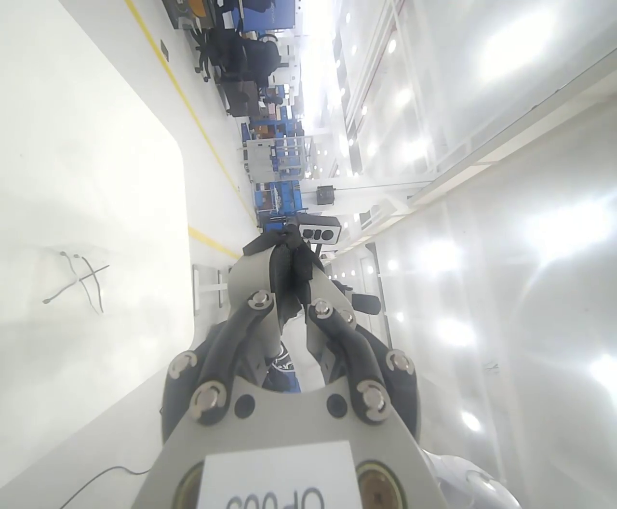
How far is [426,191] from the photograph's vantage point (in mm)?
4611

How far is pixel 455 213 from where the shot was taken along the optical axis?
4310 mm

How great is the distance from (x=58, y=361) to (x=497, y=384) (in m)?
5.43

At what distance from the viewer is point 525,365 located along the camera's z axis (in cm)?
329.6

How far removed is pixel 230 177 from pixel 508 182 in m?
4.61

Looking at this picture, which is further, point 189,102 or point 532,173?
point 532,173

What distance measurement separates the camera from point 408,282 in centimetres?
547.1

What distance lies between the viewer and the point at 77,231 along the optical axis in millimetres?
302

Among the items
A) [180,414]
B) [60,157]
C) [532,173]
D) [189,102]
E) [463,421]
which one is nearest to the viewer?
[180,414]

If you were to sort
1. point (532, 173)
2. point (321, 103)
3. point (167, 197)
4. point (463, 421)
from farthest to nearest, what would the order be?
point (321, 103)
point (463, 421)
point (532, 173)
point (167, 197)

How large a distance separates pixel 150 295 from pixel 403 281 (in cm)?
606.4

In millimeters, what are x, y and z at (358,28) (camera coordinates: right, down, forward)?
(1437, -5241, 5021)

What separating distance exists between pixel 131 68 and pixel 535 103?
181.10 inches

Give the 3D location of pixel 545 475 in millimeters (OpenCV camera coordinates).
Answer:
(3549, 3182, 3065)

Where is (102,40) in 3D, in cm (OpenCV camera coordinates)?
(-113.6, -124.3, 125.7)

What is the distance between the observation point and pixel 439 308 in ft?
15.17

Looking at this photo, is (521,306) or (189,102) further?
(521,306)

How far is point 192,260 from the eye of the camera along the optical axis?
211.4 centimetres

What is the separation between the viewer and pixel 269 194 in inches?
248.54

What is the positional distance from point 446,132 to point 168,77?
460.8 cm

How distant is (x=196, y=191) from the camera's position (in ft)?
7.82

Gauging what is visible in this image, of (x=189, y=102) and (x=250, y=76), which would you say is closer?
(x=189, y=102)

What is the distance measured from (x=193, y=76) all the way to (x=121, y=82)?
292.4 cm
